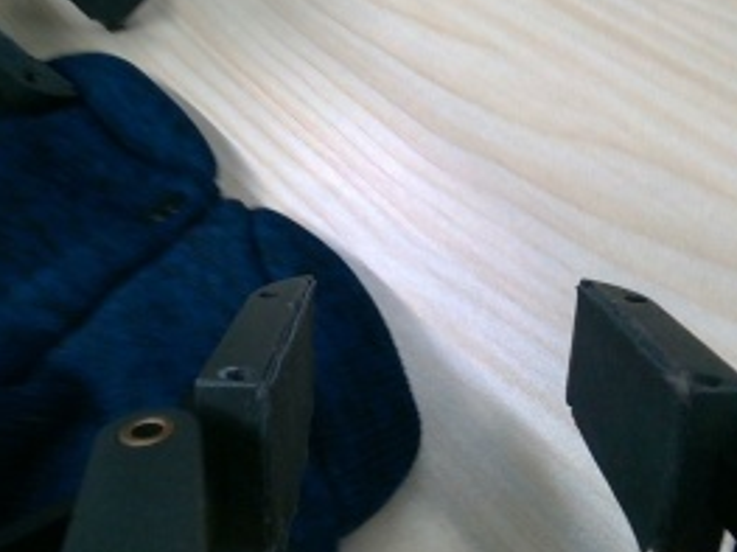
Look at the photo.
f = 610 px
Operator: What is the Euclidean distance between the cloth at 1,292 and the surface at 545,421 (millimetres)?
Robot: 126 millimetres
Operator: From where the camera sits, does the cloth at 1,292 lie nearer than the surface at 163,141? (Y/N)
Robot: Y
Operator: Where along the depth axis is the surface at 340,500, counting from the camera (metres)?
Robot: 0.116 metres
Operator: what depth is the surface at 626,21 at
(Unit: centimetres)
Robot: 18.4 centimetres
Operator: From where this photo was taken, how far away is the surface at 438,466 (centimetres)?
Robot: 13.1 centimetres
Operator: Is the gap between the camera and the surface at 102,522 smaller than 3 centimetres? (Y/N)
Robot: N
